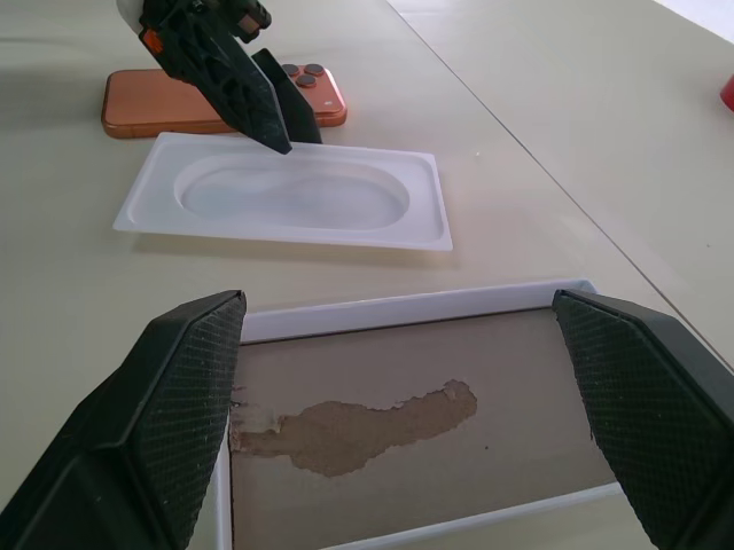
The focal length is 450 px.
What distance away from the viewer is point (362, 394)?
19.6 cm

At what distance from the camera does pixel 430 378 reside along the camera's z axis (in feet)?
0.671

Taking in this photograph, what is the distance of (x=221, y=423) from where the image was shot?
85 millimetres

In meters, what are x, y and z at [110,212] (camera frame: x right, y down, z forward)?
(-0.140, -0.035, 0.251)

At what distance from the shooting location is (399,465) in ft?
0.582

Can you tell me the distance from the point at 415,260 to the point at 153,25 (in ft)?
0.597

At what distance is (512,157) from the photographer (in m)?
0.333

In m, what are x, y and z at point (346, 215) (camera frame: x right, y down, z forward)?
(-0.008, -0.035, 0.270)

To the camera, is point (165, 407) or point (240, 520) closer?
point (165, 407)

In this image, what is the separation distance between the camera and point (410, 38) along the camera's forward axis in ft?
1.526

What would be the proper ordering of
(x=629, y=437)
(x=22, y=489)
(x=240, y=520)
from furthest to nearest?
(x=240, y=520) → (x=629, y=437) → (x=22, y=489)

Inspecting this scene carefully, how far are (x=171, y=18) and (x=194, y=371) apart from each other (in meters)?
0.216

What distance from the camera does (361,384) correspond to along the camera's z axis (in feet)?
0.654

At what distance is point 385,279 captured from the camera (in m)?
0.240

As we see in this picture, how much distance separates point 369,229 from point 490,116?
18.1 cm

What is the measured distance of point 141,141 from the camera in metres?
0.297

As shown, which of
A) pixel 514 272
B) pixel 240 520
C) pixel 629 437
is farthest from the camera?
pixel 514 272

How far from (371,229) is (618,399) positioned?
0.650 feet

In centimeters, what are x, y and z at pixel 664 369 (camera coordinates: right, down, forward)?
(4.4, 1.4, 6.5)

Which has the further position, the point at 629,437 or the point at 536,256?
the point at 536,256

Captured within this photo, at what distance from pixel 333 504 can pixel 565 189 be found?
0.257m

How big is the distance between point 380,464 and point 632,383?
12.5 centimetres

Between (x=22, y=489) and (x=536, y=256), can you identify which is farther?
(x=536, y=256)
